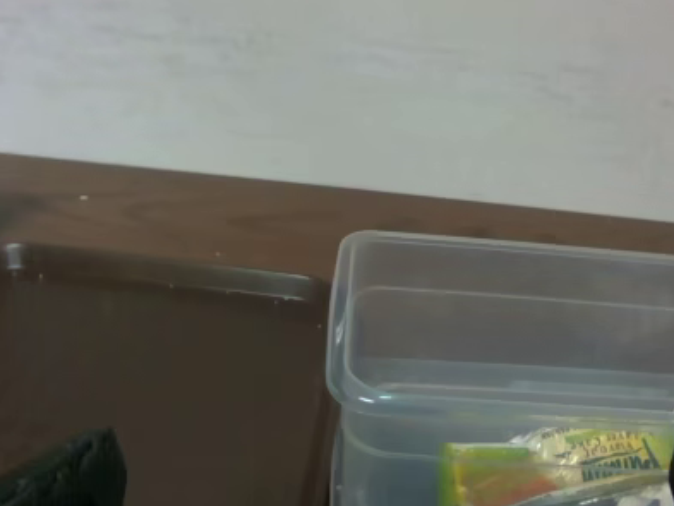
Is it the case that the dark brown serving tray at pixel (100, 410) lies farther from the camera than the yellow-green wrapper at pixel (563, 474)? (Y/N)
Y.
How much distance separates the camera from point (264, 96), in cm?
58.8 cm.
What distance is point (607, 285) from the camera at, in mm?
316 mm.
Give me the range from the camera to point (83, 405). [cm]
32.0 cm.
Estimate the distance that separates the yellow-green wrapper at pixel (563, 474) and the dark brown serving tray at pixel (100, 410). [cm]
24.8 cm.
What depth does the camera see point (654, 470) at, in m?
0.244 m.
